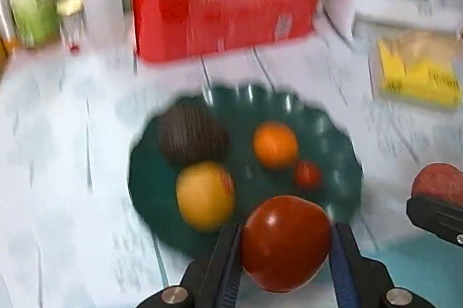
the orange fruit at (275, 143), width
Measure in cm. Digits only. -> 4.4
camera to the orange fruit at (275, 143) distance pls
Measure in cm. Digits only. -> 34.0
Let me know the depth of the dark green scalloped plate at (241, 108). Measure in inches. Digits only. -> 15.9
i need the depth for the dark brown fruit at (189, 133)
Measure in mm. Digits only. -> 311
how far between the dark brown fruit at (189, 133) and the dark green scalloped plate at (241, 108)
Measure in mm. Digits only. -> 106
